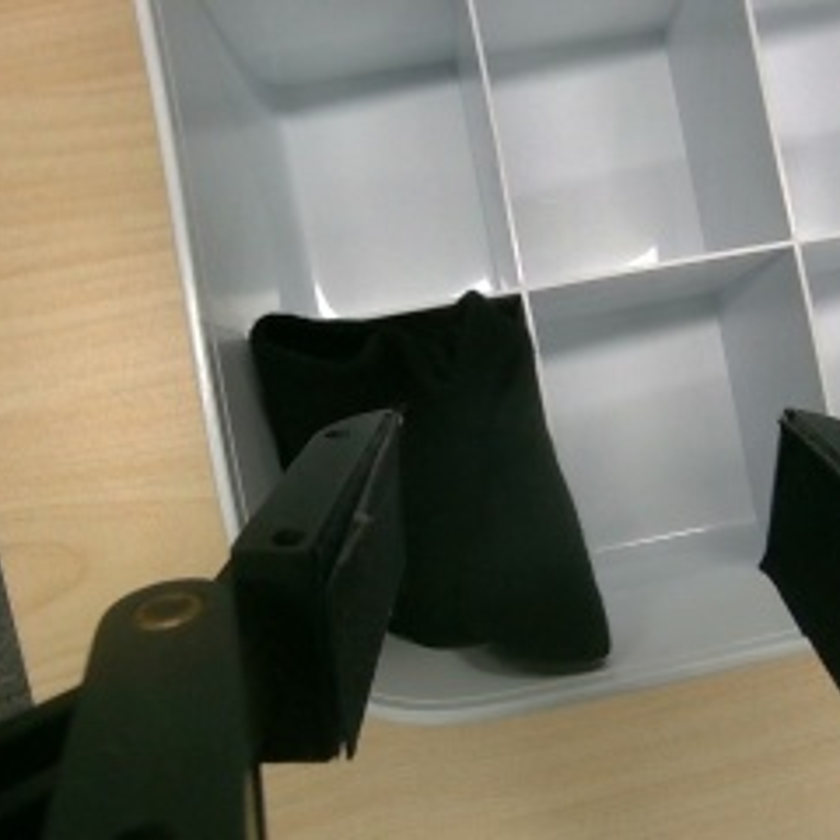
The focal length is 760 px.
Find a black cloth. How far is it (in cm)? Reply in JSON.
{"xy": [439, 362], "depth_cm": 15.4}
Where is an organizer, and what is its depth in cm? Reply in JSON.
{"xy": [796, 267], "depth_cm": 17.0}
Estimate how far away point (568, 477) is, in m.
0.220
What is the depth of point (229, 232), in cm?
16.1
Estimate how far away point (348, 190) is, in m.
0.217
